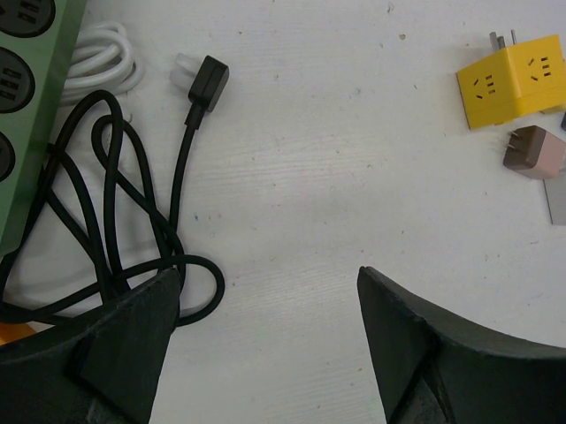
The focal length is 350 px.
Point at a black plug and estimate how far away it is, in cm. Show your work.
Position in the image: (210, 79)
Endpoints: (189, 125), (219, 61)
Apparent span = √((219 − 189)² + (125 − 61)²) = 71 px
True span ≈ 5.1 cm
Distance = focal length × true span / apparent span = 350 × 5.1 / 71 = 25.1 cm
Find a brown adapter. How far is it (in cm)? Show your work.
Position in the image: (535, 152)
Endpoints: (528, 177), (543, 129)
Apparent span = √((543 − 528)² + (177 − 129)²) = 50 px
True span ≈ 4.8 cm
Distance = focal length × true span / apparent span = 350 × 4.8 / 50 = 33.6 cm
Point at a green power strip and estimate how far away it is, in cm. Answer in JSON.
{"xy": [38, 28], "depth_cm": 19.6}
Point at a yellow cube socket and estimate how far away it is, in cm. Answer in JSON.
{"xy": [519, 81], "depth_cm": 27.9}
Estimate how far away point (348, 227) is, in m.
0.31
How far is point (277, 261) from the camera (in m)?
0.30
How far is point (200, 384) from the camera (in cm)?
28.4
